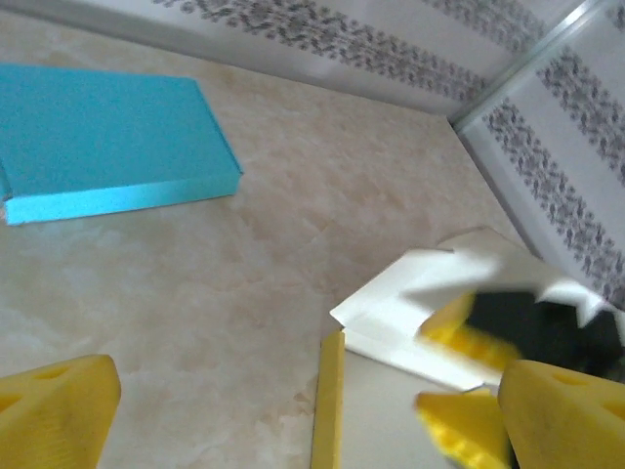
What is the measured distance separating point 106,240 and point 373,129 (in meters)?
0.47

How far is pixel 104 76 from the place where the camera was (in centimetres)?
35.2

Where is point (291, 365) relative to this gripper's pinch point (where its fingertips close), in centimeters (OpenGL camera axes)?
(-1.4, -8.0, -24.7)

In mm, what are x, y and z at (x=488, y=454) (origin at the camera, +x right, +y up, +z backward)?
(103, -122, -214)

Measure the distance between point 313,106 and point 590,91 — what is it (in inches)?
21.37

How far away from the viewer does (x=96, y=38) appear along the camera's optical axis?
0.41 meters

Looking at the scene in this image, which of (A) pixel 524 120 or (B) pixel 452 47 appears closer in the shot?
(B) pixel 452 47

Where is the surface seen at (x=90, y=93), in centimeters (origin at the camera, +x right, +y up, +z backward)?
(-19.0, 12.7, -33.5)

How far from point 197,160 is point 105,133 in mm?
80

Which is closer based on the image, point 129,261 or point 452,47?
point 129,261

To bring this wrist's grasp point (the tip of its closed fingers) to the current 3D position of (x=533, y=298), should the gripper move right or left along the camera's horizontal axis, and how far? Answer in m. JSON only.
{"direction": "right", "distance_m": 0.123}

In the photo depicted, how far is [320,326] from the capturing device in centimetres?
38.0

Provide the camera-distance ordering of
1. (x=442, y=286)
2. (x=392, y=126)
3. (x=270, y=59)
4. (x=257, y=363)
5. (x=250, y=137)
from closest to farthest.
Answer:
(x=442, y=286) < (x=257, y=363) < (x=250, y=137) < (x=270, y=59) < (x=392, y=126)

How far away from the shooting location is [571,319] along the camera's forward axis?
0.20 meters

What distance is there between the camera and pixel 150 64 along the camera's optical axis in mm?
438

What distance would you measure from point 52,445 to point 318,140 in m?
0.51

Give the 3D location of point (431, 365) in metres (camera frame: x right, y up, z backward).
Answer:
(0.132, -0.135, -0.403)

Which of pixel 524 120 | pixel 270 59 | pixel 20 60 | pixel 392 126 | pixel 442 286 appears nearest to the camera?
pixel 442 286

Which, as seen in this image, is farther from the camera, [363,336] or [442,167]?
[442,167]

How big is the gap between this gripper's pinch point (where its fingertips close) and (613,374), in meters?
0.16

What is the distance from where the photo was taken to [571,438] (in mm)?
70

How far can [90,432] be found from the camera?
84mm

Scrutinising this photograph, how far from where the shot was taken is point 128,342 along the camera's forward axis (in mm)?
280

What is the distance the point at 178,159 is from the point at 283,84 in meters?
0.28

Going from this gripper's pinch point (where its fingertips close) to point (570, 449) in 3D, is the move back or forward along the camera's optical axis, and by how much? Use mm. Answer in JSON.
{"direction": "back", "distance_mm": 23}

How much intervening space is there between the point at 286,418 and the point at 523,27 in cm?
79.4

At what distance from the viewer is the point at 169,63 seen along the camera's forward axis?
1.496ft
